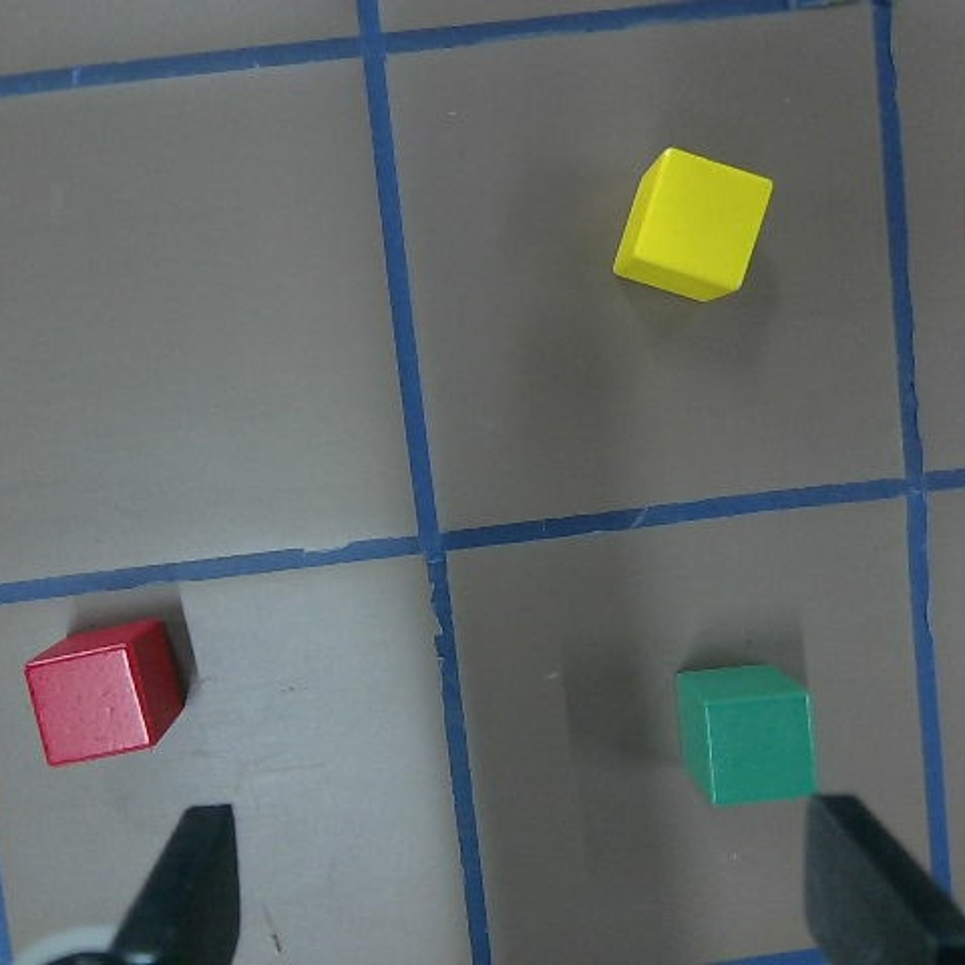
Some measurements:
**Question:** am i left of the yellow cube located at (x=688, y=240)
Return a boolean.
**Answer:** true

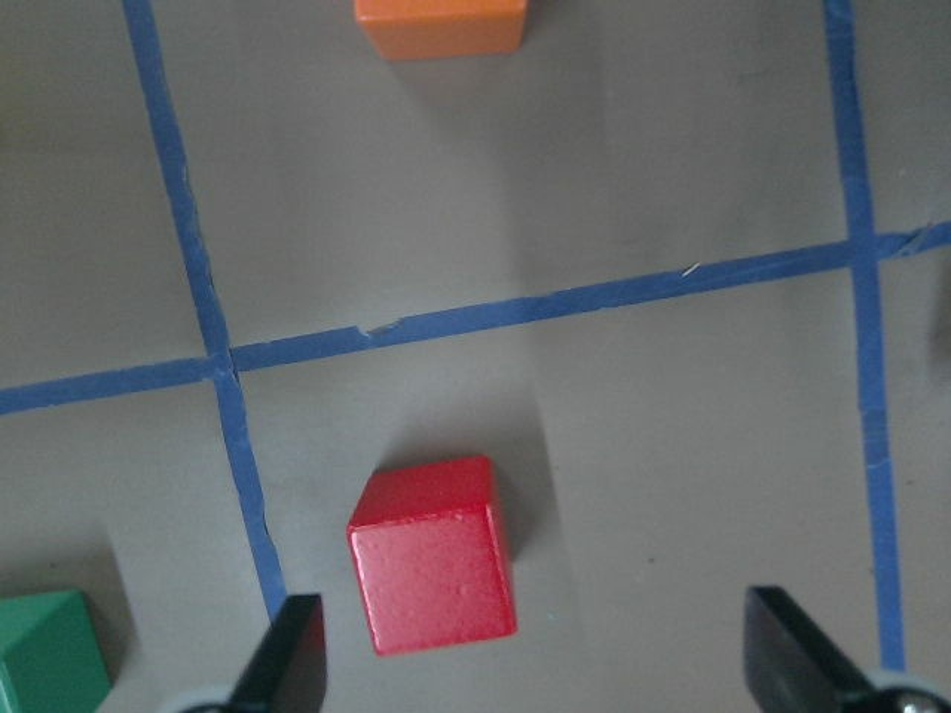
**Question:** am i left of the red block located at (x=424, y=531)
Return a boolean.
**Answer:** false

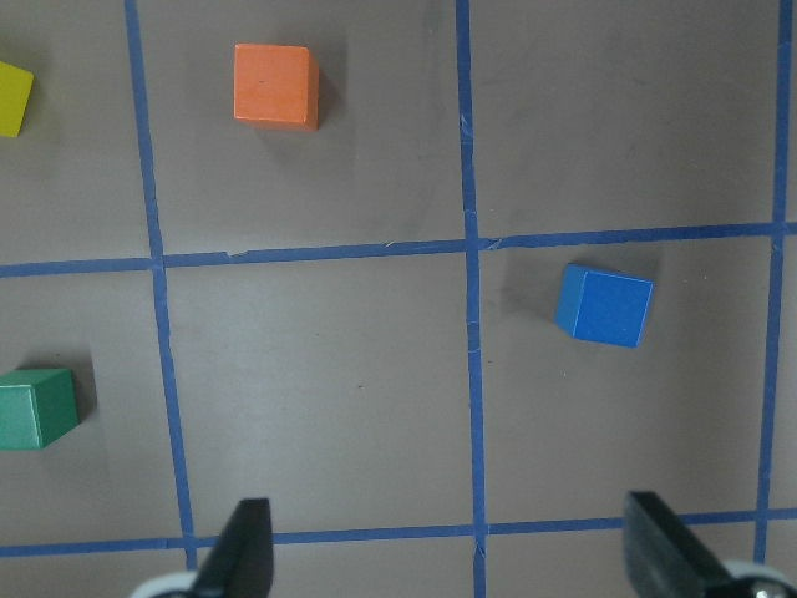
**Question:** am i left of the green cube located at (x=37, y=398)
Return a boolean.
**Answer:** false

